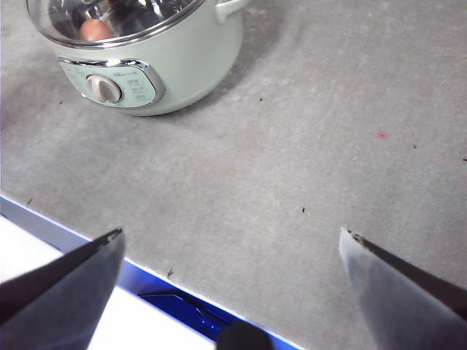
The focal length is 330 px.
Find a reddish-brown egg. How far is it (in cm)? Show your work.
Location: (93, 30)
Edges: (80, 32), (108, 26)
Size in the image = √((108 − 80)² + (32 − 26)²) = 29 px
Physical size ≈ 3.7 cm
Depth = focal length × physical size ÷ size in the image = 330 × 3.7 ÷ 29 = 42.1 cm
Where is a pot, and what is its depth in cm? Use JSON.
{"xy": [190, 59], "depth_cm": 36.9}
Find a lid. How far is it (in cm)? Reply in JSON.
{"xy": [132, 17], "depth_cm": 45.8}
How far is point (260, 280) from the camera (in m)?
0.338
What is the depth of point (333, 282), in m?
0.327
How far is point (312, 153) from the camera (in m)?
0.392
